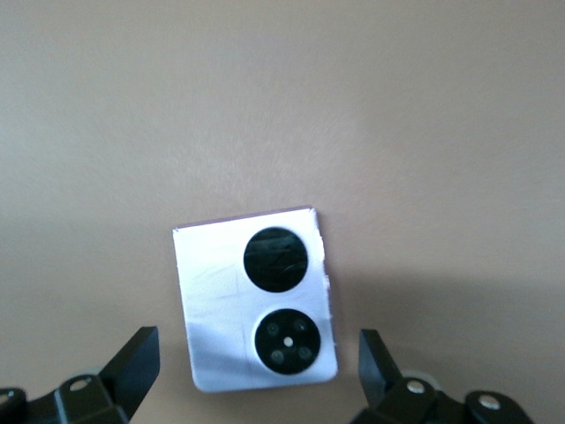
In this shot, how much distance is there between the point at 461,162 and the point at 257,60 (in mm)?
124

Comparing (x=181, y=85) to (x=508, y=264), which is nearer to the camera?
(x=508, y=264)

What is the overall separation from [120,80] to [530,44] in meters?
0.227

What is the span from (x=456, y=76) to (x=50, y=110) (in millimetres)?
237

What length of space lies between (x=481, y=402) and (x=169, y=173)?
176mm

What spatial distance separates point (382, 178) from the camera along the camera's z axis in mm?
182

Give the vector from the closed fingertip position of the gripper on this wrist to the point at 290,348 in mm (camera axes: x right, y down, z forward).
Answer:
(14, 5, 0)

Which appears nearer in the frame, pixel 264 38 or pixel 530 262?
pixel 530 262

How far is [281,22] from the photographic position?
0.632 ft

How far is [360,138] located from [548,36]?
0.108m

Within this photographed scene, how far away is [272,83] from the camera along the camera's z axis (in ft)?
0.628

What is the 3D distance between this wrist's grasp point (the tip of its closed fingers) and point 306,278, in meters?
0.035

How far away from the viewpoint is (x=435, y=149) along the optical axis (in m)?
0.179

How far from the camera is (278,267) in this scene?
0.166 metres

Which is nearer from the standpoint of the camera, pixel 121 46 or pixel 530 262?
pixel 530 262

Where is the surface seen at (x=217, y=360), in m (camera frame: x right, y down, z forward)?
(-0.033, 0.073, 0.167)

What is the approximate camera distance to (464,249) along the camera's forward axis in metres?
0.175

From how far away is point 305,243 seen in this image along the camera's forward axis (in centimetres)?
16.6

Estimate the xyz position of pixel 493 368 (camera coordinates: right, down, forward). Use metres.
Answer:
(0.105, 0.078, 0.170)

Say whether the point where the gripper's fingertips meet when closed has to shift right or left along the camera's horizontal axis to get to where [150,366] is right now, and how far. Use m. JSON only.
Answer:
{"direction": "left", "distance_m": 0.045}

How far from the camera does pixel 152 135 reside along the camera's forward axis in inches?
7.84

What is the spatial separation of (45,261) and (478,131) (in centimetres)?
25.7

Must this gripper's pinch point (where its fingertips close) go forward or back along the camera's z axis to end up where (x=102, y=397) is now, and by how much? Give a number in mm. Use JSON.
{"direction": "back", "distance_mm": 63}

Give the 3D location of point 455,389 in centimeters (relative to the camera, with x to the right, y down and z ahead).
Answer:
(8.7, 9.0, 17.2)

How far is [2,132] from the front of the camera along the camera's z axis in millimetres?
212
